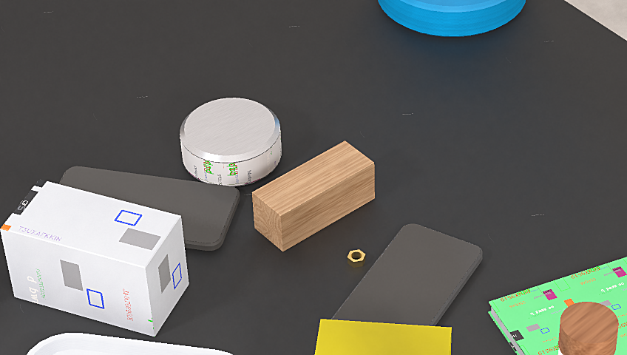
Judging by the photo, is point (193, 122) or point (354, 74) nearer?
point (193, 122)

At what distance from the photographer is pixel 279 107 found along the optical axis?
4.895 ft

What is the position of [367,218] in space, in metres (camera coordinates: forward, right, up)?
(1.379, 0.045, -0.034)

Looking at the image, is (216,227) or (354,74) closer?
(216,227)

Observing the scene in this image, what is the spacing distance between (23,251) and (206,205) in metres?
0.17

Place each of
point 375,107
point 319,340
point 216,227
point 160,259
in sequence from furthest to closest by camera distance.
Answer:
point 375,107 → point 216,227 → point 160,259 → point 319,340

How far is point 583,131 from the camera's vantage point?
1.45m

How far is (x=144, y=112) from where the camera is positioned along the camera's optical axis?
1493 mm

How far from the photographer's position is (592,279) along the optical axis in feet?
4.26

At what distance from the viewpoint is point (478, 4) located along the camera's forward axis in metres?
1.54

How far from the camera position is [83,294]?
128.6cm

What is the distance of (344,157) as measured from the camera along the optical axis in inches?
54.17

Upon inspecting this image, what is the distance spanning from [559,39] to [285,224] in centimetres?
37.0

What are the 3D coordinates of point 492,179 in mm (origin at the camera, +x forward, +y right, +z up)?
(1410, 150, -2)

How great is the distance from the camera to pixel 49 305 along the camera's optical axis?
1.31 meters

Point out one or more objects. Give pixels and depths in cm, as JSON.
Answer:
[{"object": "block", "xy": [313, 195], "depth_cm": 134.2}, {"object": "nut", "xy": [356, 255], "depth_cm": 134.2}]

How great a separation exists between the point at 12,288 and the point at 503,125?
447 millimetres

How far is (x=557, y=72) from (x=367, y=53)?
0.572ft
